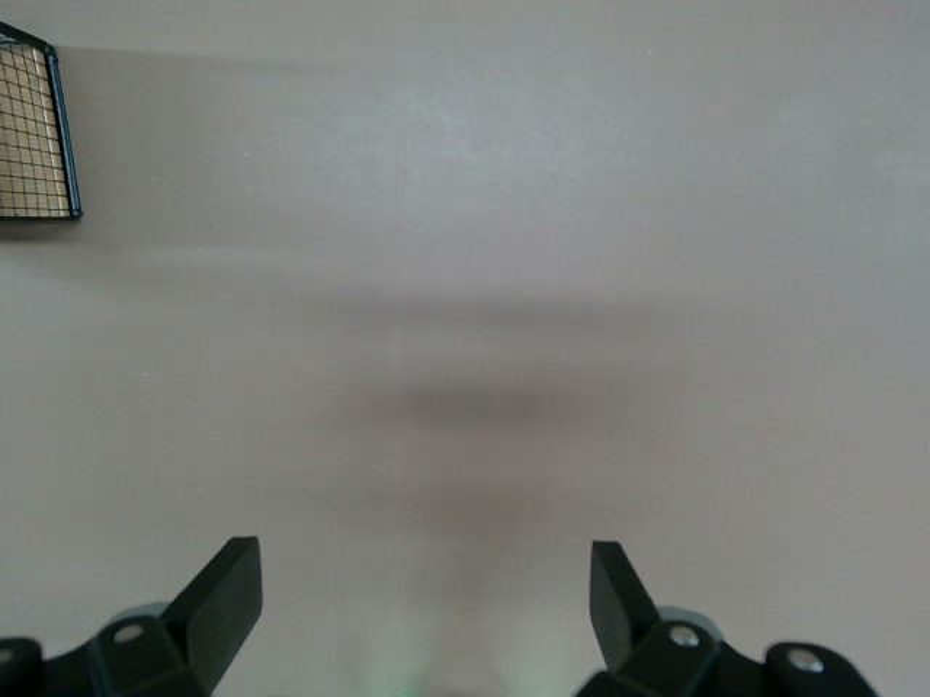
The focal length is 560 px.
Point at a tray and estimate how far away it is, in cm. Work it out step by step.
Position in the image: (37, 138)
Opposite edges: (40, 39), (40, 218)
Size in the image = 218 − 39 = 179 px
True size ≈ 15.7 cm
Distance from the camera = focal length × true size / size in the image = 560 × 15.7 / 179 = 49.1 cm
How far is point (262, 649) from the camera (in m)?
0.675
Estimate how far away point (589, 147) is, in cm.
53.3
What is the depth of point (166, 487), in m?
0.624
